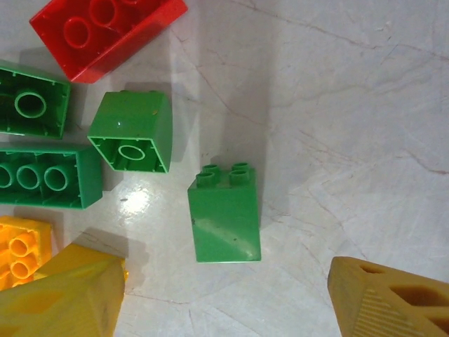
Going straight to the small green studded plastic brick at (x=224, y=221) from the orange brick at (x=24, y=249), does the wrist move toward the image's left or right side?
Right.
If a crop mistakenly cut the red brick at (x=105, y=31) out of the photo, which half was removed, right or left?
Left.
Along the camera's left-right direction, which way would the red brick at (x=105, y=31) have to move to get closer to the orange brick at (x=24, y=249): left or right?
Left.
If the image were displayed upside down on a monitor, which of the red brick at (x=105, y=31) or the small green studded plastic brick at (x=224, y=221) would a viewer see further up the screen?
The small green studded plastic brick.
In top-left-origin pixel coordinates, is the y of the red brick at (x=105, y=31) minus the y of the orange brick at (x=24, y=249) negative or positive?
Negative.
